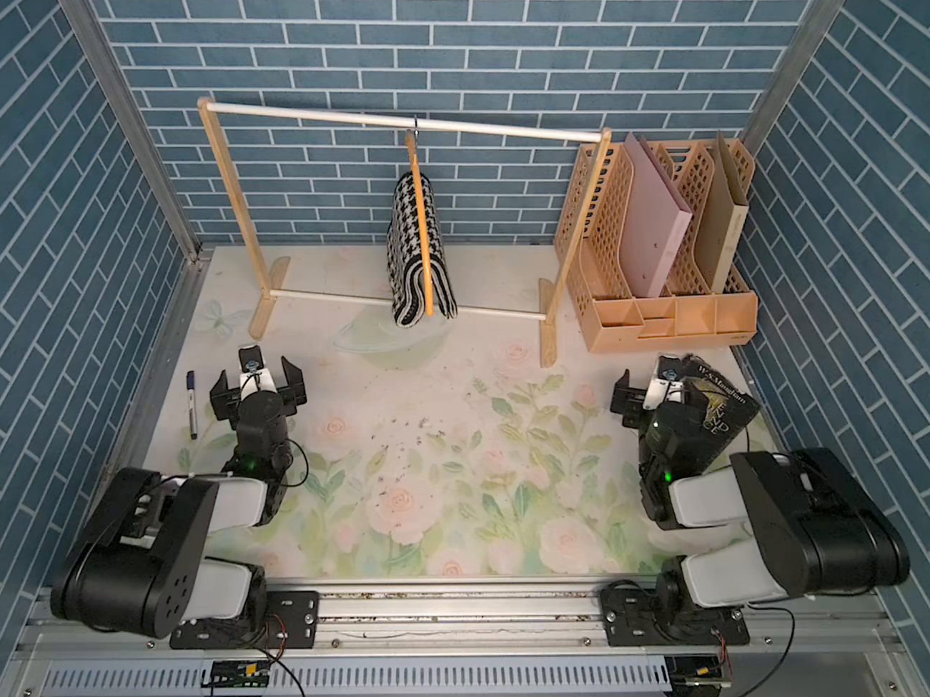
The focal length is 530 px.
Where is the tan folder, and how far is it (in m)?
(726, 208), 0.901 m
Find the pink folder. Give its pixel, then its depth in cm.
(658, 217), 89.0 cm
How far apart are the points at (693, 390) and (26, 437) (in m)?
1.010
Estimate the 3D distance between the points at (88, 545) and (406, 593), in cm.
48.8
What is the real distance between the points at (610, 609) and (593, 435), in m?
0.273
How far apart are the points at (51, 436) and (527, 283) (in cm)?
91.1
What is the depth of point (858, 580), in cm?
44.1
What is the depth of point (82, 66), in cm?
88.3
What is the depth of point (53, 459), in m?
0.805
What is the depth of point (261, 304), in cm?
112.2
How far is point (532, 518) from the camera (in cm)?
84.7
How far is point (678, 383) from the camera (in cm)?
78.0
